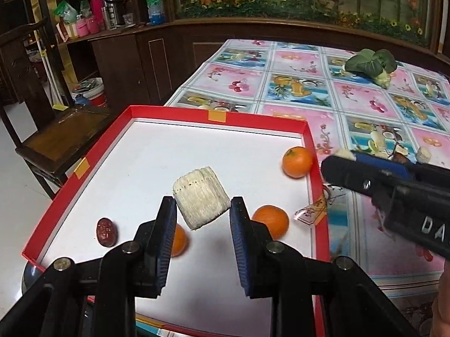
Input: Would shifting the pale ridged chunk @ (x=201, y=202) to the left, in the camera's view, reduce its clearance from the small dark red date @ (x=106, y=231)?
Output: yes
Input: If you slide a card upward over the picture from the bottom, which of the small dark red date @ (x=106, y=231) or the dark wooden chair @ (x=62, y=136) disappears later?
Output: the dark wooden chair
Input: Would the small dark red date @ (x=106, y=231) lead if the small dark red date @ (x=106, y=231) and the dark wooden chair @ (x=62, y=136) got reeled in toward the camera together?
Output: yes
